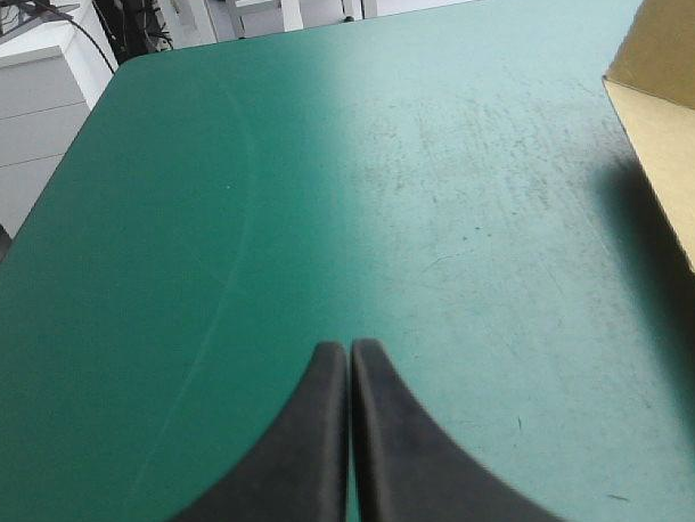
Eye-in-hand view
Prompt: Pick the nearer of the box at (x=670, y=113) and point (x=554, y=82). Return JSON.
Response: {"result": "box at (x=670, y=113)"}

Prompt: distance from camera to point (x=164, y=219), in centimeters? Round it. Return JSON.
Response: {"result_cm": 46}

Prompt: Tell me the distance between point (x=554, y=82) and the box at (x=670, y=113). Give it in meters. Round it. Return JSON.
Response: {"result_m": 0.16}

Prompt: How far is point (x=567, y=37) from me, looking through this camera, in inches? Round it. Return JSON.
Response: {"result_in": 23}

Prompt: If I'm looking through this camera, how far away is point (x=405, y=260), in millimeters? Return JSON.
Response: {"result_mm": 386}

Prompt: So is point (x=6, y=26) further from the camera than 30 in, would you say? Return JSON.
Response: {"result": true}

